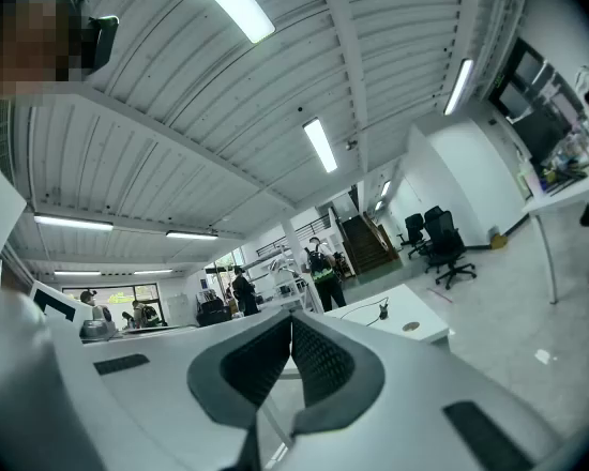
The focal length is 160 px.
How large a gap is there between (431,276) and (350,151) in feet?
9.35

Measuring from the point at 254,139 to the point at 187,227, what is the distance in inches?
98.48

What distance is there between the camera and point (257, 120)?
167.8cm

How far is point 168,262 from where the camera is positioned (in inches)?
155.10

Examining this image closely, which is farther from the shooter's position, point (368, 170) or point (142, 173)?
point (368, 170)

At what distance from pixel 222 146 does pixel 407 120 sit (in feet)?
11.09

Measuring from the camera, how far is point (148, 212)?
2.23 metres

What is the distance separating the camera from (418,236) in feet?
12.00

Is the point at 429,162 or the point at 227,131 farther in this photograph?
the point at 429,162

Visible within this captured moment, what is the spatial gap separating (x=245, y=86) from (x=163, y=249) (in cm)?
424.8

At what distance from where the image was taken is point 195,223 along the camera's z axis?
3227 millimetres

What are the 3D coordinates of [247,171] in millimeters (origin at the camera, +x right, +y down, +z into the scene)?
(-759, -1045, 2477)

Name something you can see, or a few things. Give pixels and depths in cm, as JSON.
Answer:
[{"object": "table", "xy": [418, 310], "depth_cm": 49.2}]

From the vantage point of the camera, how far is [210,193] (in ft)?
8.48

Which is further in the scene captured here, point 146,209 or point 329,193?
point 329,193

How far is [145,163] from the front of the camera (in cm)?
147.5

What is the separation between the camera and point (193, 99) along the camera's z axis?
3.699ft

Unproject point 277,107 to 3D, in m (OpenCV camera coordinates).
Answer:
(-0.188, -1.514, 1.604)
